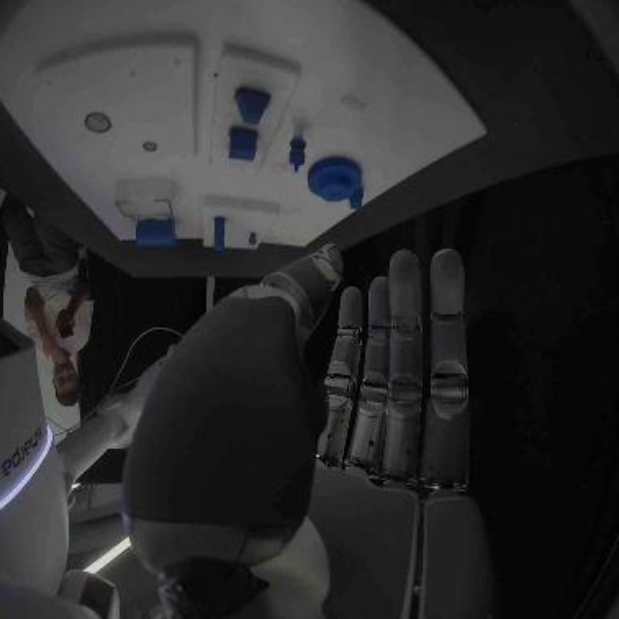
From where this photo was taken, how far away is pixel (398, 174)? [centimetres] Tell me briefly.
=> 22.0 cm from the camera.
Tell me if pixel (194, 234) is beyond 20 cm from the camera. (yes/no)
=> Yes.
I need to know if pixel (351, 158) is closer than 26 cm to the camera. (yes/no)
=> Yes.
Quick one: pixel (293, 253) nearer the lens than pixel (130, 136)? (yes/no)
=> No.
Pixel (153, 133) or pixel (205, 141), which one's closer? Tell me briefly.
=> That's pixel (153, 133).
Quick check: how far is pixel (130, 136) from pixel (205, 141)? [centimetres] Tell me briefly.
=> Straight line: 6.4 cm.
